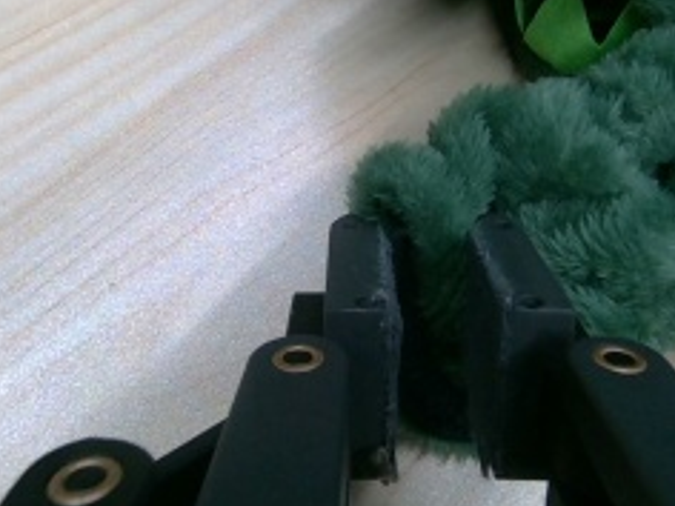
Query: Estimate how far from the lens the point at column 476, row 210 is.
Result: 85 millimeters.
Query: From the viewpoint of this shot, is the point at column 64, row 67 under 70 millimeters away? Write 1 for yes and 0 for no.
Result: 0
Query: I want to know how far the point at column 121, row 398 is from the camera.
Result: 103 millimeters.
